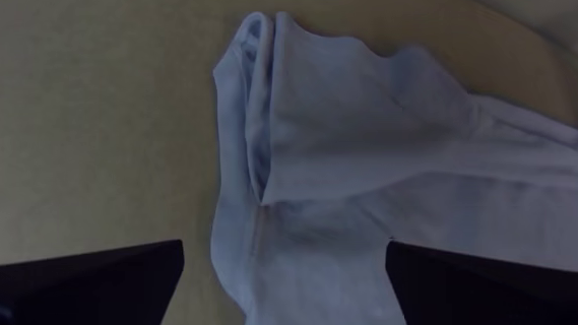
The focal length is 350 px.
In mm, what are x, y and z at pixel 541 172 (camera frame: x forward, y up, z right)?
(334, -12, 296)

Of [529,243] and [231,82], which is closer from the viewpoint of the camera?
[231,82]

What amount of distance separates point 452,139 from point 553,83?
315mm

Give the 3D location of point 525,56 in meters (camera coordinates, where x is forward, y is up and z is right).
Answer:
(0.418, 0.157, 0.352)

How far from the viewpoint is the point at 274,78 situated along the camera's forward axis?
0.25m

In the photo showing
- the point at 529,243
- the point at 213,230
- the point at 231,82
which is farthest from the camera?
the point at 529,243

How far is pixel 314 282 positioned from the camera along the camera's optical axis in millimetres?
222

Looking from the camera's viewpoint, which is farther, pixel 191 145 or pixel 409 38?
pixel 409 38

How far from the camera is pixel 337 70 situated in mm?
277

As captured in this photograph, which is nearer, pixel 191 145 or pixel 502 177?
pixel 191 145

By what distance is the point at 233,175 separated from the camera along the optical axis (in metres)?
0.23

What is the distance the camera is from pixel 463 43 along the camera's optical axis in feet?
1.23

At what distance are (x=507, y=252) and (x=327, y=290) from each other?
195 mm

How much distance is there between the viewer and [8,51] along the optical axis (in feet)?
0.72

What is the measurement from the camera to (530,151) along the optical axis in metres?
0.34

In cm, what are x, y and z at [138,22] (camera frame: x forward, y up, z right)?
(26.0, 11.8, -12.6)

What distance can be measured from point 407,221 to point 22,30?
1.195 feet

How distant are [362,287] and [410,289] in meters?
0.15

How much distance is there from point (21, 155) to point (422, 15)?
0.42 meters

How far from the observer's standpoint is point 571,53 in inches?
19.16

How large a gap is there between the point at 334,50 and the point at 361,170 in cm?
10.5

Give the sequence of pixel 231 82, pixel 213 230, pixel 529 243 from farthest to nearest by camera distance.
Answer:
pixel 529 243, pixel 231 82, pixel 213 230

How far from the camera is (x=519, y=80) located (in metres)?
0.39
